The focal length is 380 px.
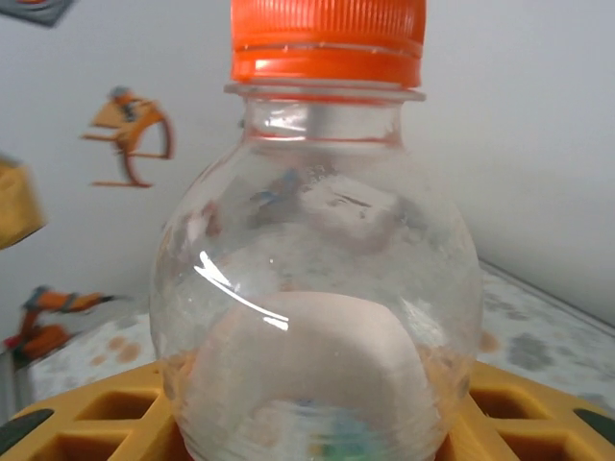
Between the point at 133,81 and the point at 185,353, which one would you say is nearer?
the point at 185,353

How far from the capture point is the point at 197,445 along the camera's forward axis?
6.2 centimetres

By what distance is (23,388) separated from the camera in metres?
0.619

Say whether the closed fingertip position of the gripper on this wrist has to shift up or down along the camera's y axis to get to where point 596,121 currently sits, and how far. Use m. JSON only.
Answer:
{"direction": "up", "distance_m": 0.167}

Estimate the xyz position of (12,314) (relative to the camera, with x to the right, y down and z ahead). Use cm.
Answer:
(-52.9, 15.2, 67.2)

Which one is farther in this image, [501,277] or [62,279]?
[62,279]

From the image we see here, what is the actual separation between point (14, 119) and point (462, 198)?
74.2cm

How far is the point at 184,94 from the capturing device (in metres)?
0.697

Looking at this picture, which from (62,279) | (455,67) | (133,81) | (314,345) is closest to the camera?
(314,345)

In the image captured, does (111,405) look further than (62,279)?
No

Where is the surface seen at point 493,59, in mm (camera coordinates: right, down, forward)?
(259, -239, 527)

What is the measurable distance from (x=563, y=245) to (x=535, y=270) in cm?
7.6

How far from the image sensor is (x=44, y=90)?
57.0cm

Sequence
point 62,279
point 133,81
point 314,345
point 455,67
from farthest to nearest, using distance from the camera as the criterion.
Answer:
1. point 62,279
2. point 133,81
3. point 455,67
4. point 314,345

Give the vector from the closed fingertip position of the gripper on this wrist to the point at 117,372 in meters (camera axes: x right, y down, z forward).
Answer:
(-0.313, 0.199, 0.521)

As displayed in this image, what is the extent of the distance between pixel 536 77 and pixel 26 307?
2.953 feet

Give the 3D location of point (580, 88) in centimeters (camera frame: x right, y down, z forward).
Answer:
(33.3, -17.2, 45.8)

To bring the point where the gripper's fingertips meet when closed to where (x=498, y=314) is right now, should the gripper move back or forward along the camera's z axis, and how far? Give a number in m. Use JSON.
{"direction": "forward", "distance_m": 0.488}

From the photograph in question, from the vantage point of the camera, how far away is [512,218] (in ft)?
2.049

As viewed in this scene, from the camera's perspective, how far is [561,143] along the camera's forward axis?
506 millimetres

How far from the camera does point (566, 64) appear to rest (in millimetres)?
458

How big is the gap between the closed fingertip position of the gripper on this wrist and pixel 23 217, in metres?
0.164

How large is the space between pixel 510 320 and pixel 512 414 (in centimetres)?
57.4

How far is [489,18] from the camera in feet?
1.656

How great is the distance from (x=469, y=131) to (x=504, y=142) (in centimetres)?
6.1

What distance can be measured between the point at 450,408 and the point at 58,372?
0.757m

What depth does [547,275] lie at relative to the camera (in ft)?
2.037
